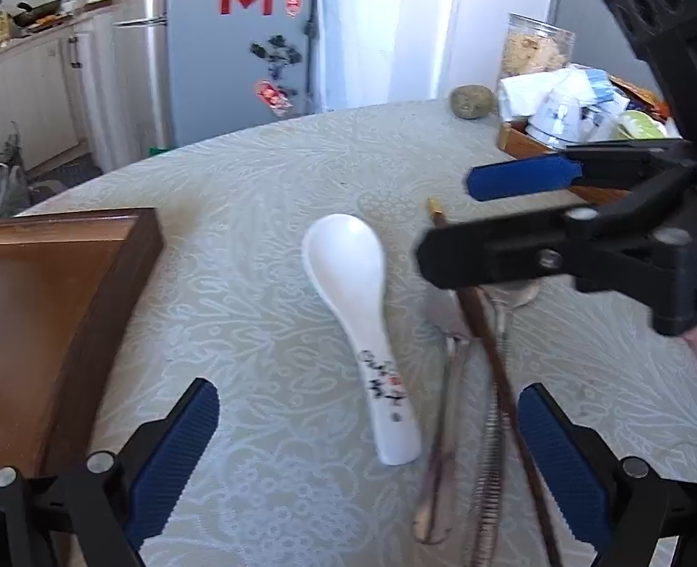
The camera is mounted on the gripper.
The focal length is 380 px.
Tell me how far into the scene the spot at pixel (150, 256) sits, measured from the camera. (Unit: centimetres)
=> About 20.4cm
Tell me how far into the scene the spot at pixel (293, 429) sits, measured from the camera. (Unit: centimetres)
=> About 14.5cm
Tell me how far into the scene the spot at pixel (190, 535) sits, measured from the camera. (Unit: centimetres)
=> About 10.8cm
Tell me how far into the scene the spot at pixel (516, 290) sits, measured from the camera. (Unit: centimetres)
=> About 20.2cm
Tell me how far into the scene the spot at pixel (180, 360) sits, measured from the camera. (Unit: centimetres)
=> About 16.4cm
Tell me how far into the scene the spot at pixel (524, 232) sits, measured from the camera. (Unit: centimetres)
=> About 8.9cm
